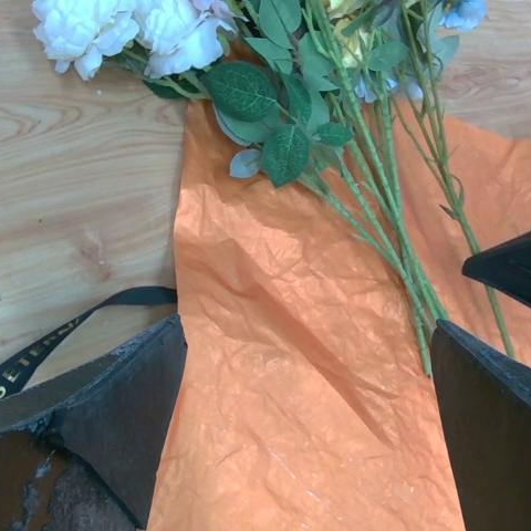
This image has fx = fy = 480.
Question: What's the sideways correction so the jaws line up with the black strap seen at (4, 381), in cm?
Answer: 16.5 centimetres to the left

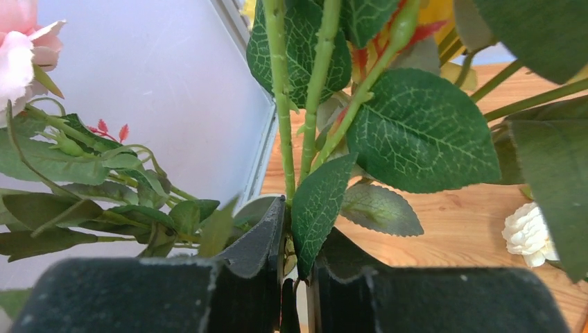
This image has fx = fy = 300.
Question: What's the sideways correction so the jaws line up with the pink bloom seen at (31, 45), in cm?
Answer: 9.9 centimetres to the left

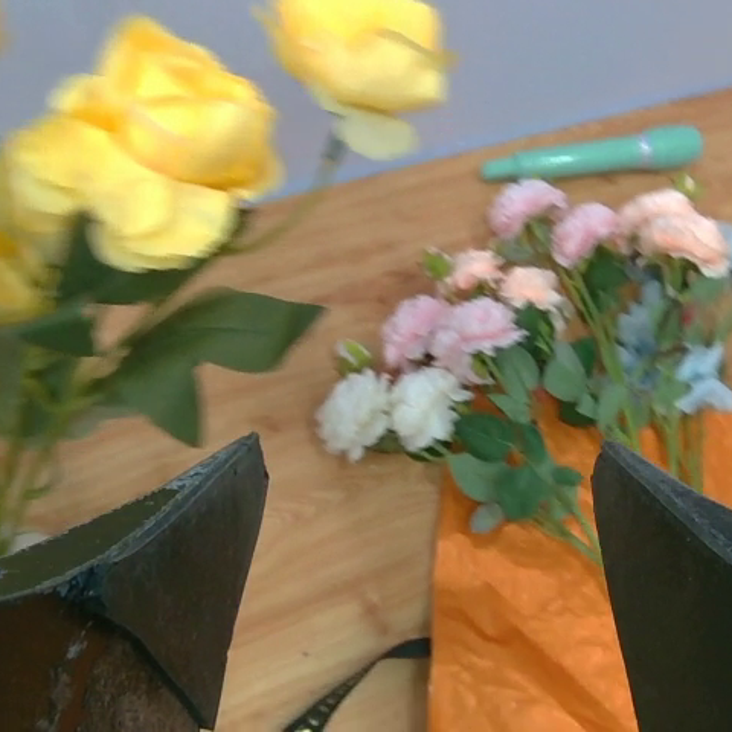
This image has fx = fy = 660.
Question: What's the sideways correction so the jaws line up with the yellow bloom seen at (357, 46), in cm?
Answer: 2.0 centimetres to the left

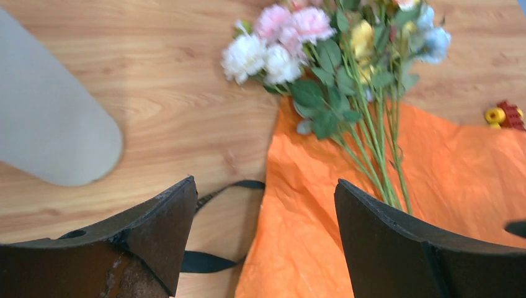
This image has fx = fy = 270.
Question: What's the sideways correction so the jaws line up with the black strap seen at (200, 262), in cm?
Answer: 8.0 centimetres to the left

